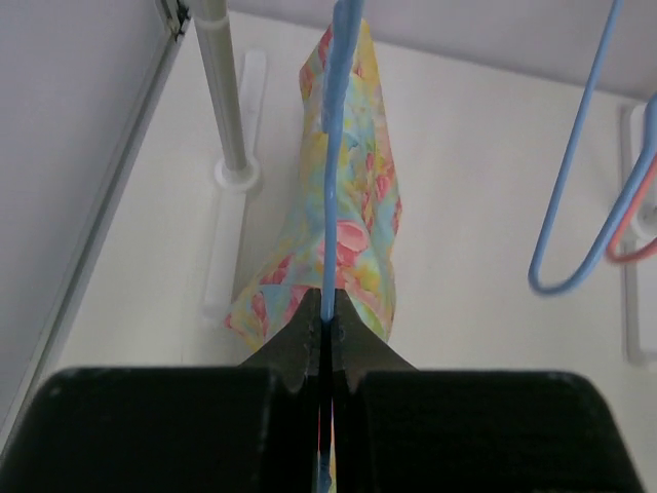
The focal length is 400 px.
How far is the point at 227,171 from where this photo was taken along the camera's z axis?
49.1 centimetres

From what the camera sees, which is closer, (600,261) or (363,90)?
(363,90)

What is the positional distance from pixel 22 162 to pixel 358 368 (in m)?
0.462

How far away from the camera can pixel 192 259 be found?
18.73 inches

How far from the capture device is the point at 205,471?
1.14 inches

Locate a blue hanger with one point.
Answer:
(333, 175)

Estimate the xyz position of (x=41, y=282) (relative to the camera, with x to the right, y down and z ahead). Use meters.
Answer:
(-0.340, 0.041, 0.462)

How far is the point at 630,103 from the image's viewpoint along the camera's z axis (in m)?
0.596

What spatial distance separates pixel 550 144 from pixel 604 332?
263 millimetres

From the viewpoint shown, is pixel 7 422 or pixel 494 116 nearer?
pixel 7 422

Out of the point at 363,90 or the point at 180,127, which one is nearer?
the point at 363,90

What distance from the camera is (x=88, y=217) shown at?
0.507 meters

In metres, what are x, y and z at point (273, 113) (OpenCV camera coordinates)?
(-0.080, -0.184, 0.545)

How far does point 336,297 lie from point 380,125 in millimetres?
213

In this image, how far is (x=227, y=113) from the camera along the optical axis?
36.8 cm

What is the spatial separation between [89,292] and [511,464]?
523 mm

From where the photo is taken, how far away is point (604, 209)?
537 millimetres

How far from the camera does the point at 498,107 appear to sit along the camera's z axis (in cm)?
57.4
